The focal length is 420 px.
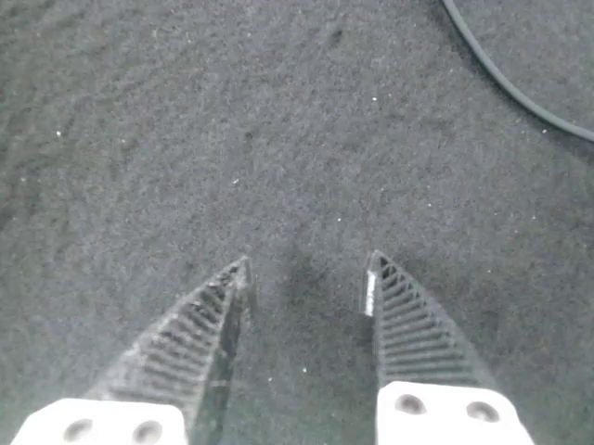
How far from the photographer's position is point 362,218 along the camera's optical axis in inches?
5.47

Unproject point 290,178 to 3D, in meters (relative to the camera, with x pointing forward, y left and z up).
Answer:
(0.139, 0.000, 0.012)

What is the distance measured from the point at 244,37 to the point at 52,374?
127mm

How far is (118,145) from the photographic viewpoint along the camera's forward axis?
0.14 m

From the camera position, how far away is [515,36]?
140 mm

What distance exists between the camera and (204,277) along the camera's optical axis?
138mm

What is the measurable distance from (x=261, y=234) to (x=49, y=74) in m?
0.09

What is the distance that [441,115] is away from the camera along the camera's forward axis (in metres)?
0.14

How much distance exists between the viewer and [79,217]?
138 millimetres

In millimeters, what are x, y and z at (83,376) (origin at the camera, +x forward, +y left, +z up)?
(138, 68, -53)

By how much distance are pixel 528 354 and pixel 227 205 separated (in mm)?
110

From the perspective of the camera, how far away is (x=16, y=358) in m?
0.14

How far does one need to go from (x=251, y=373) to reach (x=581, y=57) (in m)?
0.15

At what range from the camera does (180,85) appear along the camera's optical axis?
0.455 feet

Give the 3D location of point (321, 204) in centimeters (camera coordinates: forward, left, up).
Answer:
(13.9, -1.0, 0.4)

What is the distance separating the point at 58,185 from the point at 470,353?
130 mm

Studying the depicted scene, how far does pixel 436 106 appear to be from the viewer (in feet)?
0.46

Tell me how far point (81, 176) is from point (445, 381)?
0.12 metres
